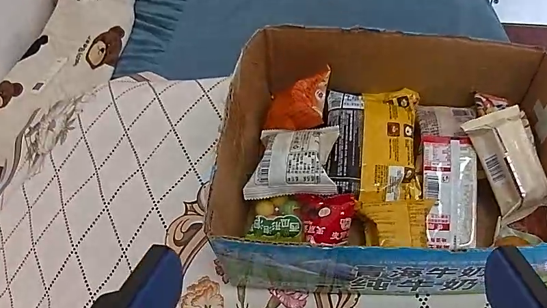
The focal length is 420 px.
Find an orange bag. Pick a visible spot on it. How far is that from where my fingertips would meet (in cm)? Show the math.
Where the fingertips would meet: pixel (331, 240), depth ≈ 13.1 cm
Orange bag: pixel (298, 105), depth ≈ 42.3 cm
Ahead = object depth − fingertip depth = 42.3 − 13.1 = 29.2 cm
Right of the fingertips ≈ -3.3 cm
Down from the fingertips ≈ -6.1 cm
Straight-line distance = √(ahead² + right² + down²) = √(29.2² + (-3.3)² + (-6.1)²) = 30.0 cm
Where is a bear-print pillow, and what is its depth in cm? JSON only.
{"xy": [69, 50], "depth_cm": 109.1}
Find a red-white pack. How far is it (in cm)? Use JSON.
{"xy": [448, 194], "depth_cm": 39.8}
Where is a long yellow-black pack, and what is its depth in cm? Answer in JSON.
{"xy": [387, 139], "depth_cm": 42.9}
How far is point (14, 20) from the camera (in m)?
1.013
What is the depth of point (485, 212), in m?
0.405
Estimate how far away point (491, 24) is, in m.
1.205
